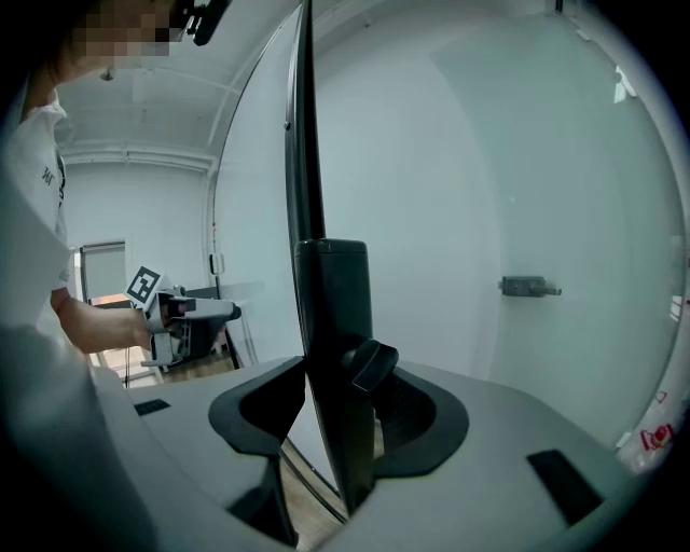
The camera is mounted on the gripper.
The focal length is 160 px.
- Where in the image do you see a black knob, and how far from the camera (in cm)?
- <367, 364>, 7.0 cm
